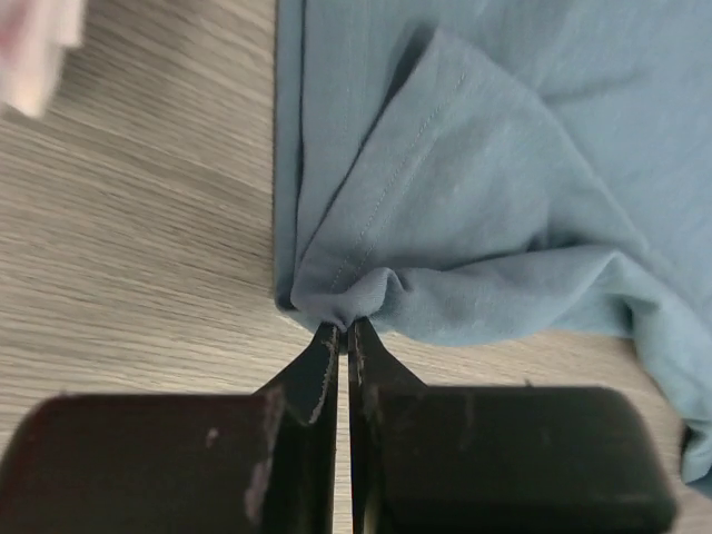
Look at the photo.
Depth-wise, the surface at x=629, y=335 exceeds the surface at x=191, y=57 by 140 millimeters.
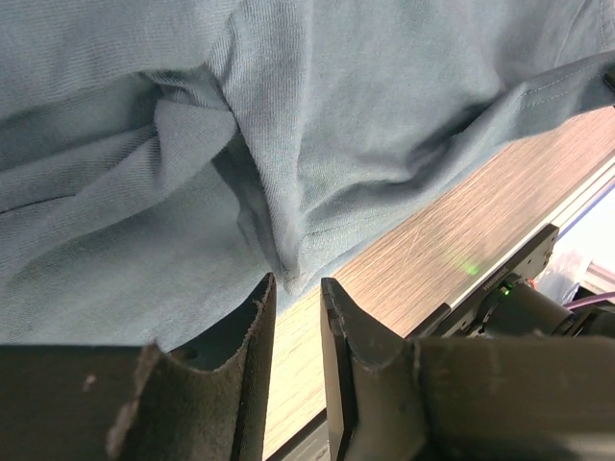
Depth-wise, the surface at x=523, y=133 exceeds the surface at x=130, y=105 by 81 millimeters.
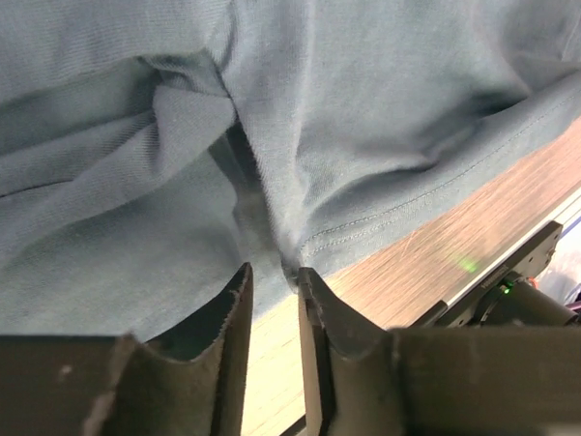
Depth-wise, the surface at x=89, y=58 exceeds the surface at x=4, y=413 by 59 millimeters.
